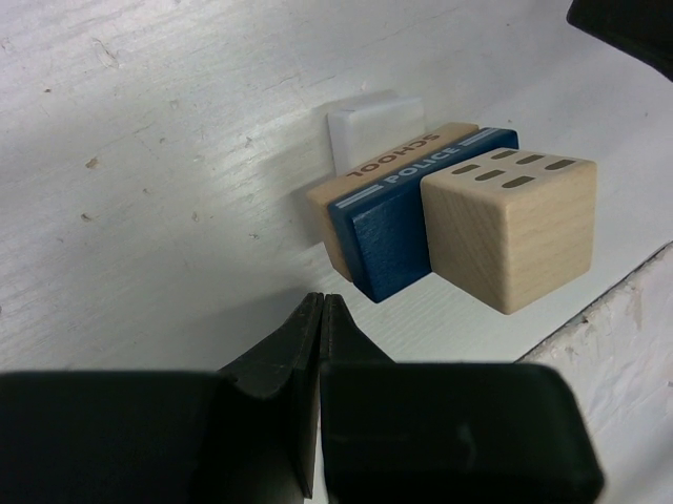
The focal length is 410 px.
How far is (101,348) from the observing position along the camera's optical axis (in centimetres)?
12.6

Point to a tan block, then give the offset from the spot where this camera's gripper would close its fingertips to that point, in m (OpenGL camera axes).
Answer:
[322, 215], offset (0.002, 0.036, 0.030)

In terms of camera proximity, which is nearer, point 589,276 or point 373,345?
point 373,345

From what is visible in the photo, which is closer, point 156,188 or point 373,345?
point 373,345

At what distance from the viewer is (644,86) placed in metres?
0.197

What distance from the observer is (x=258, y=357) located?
0.087 m

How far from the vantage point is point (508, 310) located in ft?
0.308

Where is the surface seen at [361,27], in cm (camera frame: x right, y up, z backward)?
(0.6, 7.2, -12.9)

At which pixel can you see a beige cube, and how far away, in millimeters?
[515, 226], 86 millimeters

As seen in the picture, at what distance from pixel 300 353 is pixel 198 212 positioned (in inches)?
2.41

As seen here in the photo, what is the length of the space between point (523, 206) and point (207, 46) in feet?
0.304

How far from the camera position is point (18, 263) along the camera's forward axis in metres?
0.110

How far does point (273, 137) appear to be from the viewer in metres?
0.128

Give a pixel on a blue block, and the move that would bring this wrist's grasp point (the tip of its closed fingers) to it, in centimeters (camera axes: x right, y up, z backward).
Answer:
[390,233], offset (2.1, 3.0, 3.9)

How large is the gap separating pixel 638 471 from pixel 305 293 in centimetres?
35.6

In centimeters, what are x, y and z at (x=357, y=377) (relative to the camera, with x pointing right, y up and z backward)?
(0.1, -1.0, -3.3)

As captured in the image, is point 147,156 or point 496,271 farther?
point 147,156

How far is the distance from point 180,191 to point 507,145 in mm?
96

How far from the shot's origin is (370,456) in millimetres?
29

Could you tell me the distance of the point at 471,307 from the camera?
0.647 feet
